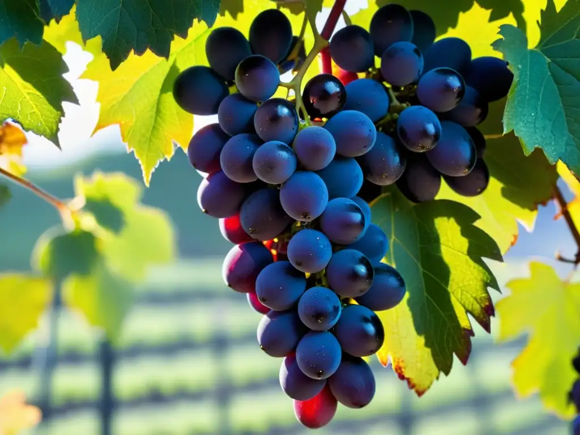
Give an estimate of the overall length of the grape cluster at (x=293, y=213).
1: 6 inches
2: 9 inches
3: 4 inches
=> 1
distance from camera to the green grape leaf at (x=434, y=284)?
1: 32 inches
2: 16 inches
=> 2
How much distance separates the camera from the grape cluster at (x=293, y=213)?
1: 9 inches
2: 14 inches
=> 2
